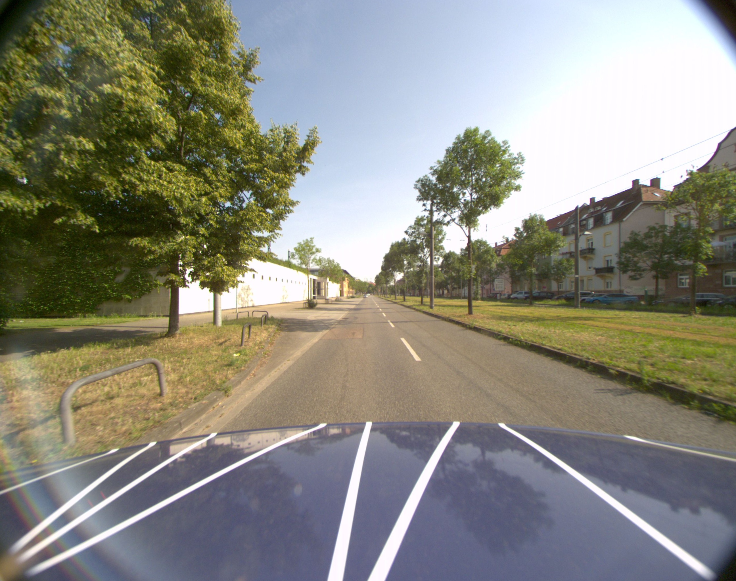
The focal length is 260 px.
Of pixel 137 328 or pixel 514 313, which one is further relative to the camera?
pixel 514 313

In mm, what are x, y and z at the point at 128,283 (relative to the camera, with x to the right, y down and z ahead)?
(-15340, -615, 16474)

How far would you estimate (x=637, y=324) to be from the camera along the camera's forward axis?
34.5ft

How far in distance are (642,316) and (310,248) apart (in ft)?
80.9

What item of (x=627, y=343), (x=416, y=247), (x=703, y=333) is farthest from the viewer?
(x=416, y=247)

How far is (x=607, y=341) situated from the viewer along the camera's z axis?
7.15 m

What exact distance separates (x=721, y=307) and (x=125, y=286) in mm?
40226

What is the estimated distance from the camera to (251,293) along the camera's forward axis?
2800cm

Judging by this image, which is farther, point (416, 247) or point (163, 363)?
point (416, 247)

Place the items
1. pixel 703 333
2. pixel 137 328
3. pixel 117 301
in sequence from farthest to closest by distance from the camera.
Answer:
pixel 117 301 → pixel 137 328 → pixel 703 333

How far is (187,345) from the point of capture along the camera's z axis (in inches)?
308

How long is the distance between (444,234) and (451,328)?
51.7 feet

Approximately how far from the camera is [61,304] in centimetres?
1644

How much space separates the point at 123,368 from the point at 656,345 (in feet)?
41.0

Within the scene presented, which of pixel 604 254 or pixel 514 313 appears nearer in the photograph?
pixel 514 313

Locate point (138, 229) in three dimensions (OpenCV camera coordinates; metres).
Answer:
(-6.33, -1.73, 7.08)

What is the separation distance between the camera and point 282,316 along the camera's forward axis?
723 inches

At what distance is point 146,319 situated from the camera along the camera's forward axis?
16.0m

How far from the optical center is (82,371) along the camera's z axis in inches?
207

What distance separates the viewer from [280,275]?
37040 millimetres

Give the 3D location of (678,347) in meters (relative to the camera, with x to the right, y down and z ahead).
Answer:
(7.50, 1.30, 6.27)

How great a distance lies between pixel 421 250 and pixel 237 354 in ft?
70.2

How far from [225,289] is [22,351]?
627 cm
